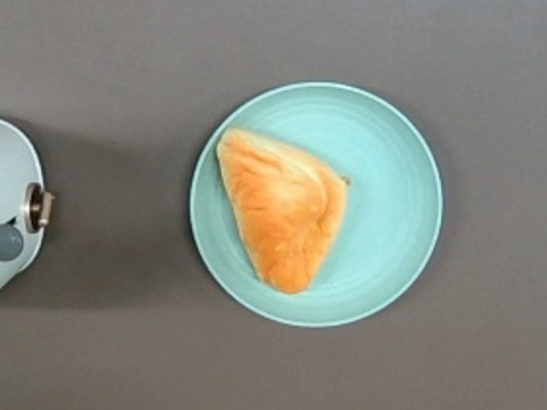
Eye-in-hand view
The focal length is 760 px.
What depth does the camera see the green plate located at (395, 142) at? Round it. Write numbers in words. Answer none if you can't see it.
fifty-nine centimetres
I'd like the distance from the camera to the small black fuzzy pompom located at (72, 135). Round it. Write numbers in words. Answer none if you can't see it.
none
